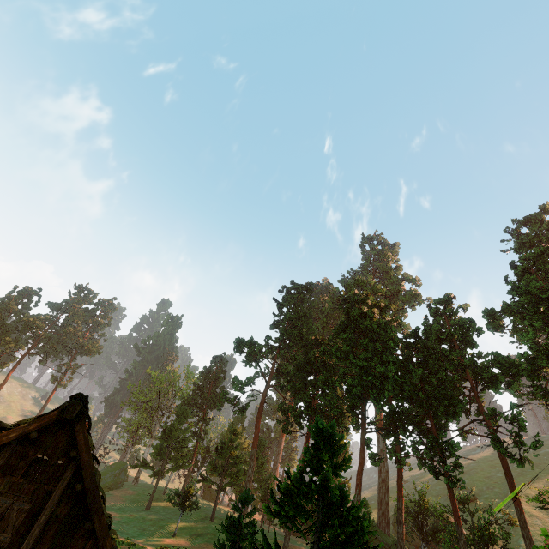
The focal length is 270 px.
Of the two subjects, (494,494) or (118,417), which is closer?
(494,494)

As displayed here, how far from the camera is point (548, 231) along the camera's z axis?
3853 cm

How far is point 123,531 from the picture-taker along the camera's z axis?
29641 millimetres

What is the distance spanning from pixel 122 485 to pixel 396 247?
74393mm

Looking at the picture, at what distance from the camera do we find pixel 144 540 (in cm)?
2820

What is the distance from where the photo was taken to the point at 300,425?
30.8 m

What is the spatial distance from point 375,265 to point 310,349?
31732 mm

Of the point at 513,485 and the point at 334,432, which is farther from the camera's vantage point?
the point at 513,485

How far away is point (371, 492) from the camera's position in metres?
74.0

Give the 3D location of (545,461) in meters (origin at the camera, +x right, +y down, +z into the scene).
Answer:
(55.17, 37.91, 55.78)

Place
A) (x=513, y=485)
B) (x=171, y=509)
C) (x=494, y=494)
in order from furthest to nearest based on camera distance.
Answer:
(x=494, y=494) > (x=171, y=509) > (x=513, y=485)

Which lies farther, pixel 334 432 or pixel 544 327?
pixel 544 327

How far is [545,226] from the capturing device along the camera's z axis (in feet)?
123

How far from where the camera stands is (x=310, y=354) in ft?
123

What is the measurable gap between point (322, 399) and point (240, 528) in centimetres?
1412

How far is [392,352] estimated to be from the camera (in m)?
31.0

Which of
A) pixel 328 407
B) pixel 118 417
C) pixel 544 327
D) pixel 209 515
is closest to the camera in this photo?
pixel 544 327

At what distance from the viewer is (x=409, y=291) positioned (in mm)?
55875

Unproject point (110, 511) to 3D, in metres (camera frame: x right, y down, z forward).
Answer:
(-21.69, 31.32, 36.25)

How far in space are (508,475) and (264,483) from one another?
33.5 metres

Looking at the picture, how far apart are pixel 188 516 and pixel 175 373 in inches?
1145

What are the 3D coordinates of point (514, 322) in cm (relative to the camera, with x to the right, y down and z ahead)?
(2970, 590, 3400)

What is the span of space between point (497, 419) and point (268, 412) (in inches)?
2271
